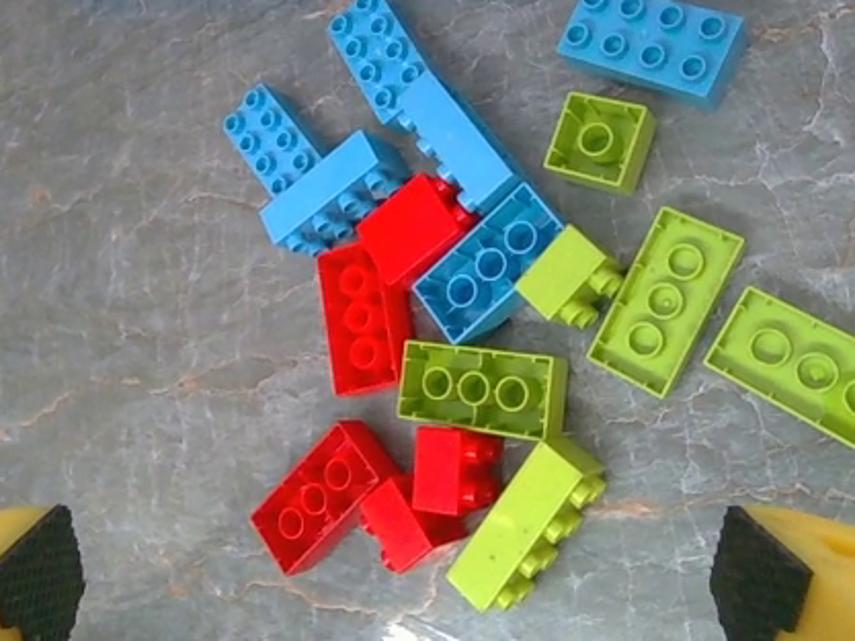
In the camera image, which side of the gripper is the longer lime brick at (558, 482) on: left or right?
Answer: right
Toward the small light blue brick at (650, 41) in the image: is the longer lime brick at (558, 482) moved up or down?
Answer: up
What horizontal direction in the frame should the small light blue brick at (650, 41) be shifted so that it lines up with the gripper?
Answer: left
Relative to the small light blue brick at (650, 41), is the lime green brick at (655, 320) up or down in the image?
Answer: down
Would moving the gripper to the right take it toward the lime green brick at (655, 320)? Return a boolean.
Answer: true
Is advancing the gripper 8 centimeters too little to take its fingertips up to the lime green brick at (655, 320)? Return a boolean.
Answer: true
